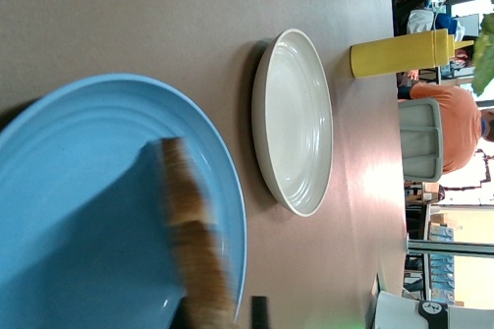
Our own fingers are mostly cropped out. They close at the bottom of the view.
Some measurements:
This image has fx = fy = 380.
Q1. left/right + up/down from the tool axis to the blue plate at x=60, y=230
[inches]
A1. 3.1 left / 1.4 up

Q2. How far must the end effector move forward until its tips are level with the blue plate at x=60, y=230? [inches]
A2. 0.6

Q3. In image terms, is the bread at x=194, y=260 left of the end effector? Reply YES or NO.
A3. YES.

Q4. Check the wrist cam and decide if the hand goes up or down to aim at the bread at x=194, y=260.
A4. up

